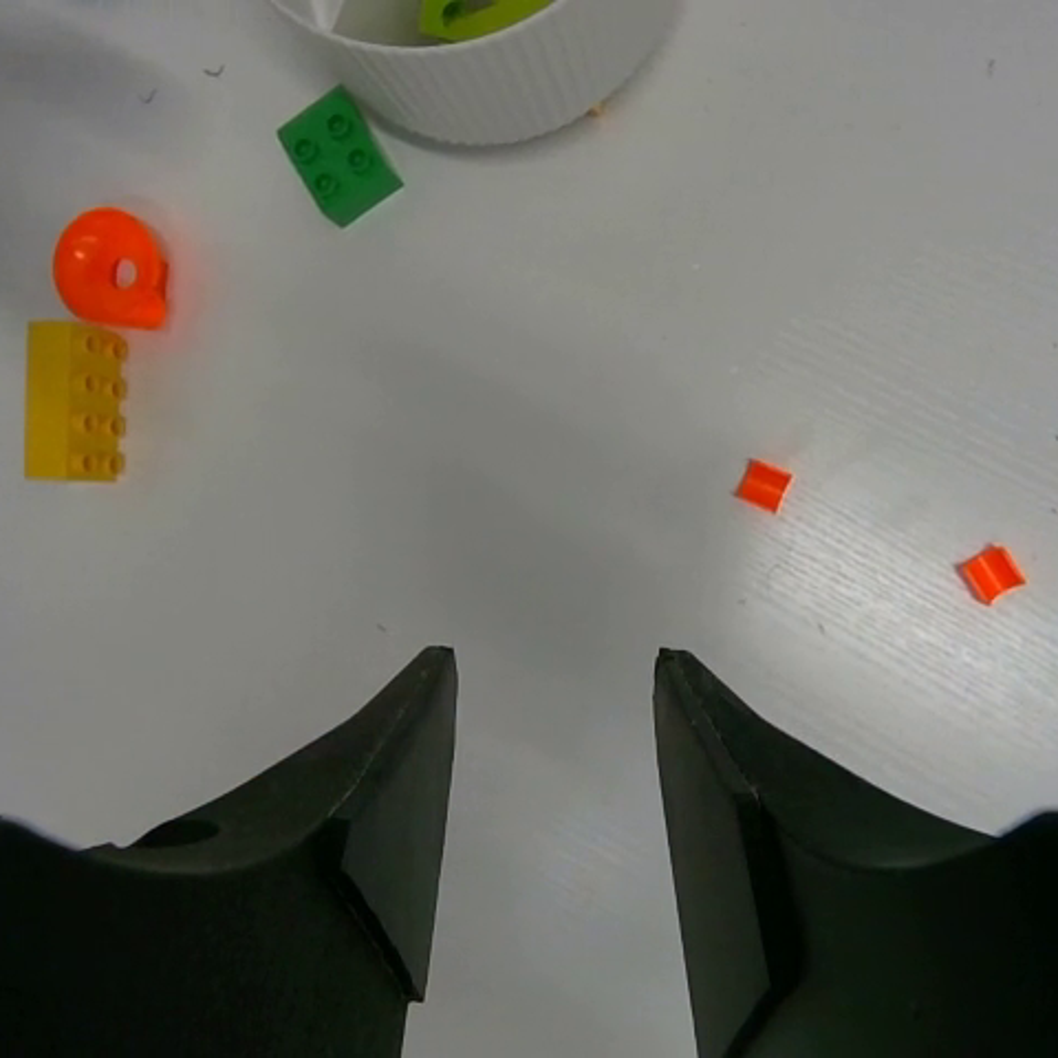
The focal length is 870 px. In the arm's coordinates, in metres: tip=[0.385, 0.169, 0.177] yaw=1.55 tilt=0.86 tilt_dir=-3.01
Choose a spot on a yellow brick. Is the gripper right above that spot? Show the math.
Yellow brick: pixel (76, 424)
Where the gripper would land: (644, 588)
Error right in the picture ≈ -0.226 m
Error up in the picture ≈ 0.066 m
Picture right, in the arm's axes = (cos(yaw), sin(yaw)) = (cos(1.55), sin(1.55)) = (0.021, 1.000)
Picture up, in the arm's axes = (-sin(yaw), cos(yaw)) = (-1.000, 0.021)
Move = error right × picture right + error up × picture up = -0.226 × (0.021, 1.000) + 0.066 × (-1.000, 0.021) = (-0.071, -0.225) m
Target = tip + move = (0.385, 0.169) + (-0.071, -0.225) = (0.314, -0.056) m
Distance to move = √((-0.071)² + (-0.225)²) = 0.236 m
Lined up (within 0.02 m)? 0.236 ≥ 0.02, so no
